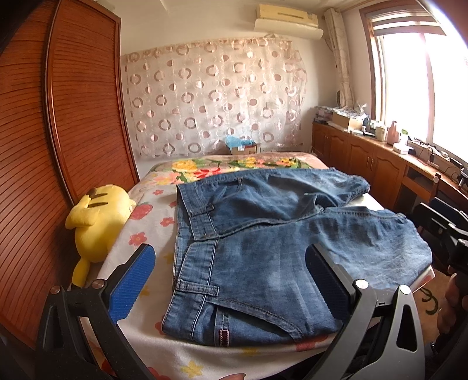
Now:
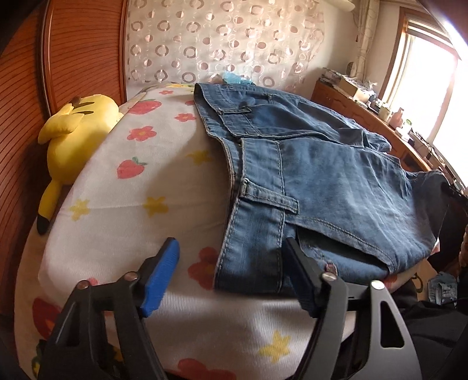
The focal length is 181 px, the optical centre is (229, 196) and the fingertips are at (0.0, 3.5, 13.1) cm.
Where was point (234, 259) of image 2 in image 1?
[170, 320]
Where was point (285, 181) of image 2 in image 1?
[212, 274]
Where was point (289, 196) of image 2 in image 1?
[211, 285]
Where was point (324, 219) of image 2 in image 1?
[237, 299]
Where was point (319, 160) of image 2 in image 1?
[252, 249]
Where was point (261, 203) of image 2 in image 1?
[188, 292]
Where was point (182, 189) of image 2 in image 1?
[157, 281]
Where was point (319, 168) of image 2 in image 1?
[252, 255]
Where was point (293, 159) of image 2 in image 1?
[222, 257]
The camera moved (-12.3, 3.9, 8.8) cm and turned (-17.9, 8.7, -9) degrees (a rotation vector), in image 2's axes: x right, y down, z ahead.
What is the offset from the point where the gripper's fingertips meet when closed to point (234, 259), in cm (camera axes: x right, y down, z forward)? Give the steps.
In image 1: (170, 320)
Lens distortion: too large to triangulate
Estimated depth: about 10.8 cm
Right of the camera = (x - centre x) * depth / focal length = (234 - 229) * 10.8 / 181 = 0.3 cm
Down from the camera = (y - centre y) * depth / focal length = (259 - 196) * 10.8 / 181 = 3.8 cm
Offset = (right, down, depth) - fingertips = (0.3, 3.8, 10.8) - (0.0, 3.5, 13.1) = (0.3, 0.3, -2.3) cm
Would closing now pinch that exact spot? yes
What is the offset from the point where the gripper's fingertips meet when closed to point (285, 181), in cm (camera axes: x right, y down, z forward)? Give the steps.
In image 1: (212, 274)
Lens distortion: small
With the camera's turn undone = (212, 274) rotated by (17.9, -8.7, 9) degrees = (179, 209)
Disparity in x = 179 - 285 = -106 px
Pixels from centre = 179 - 229 = -50 px
Depth = (focal length * move right - pixels from centre * move ahead) / disparity = (181 * (-12.3) - (-50) * 8.8) / (-106) = (-2226.3 - (-440)) / (-106) = -1786.3 / (-106) = 16.9 cm
Right of the camera: about 5.4 cm
Down from the camera: about -1.4 cm
Offset = (right, down, depth) - fingertips = (5.4, -1.4, 16.9) - (0.0, 3.5, 13.1) = (5.4, -4.9, 3.8) cm
Would closing now pinch that exact spot? no
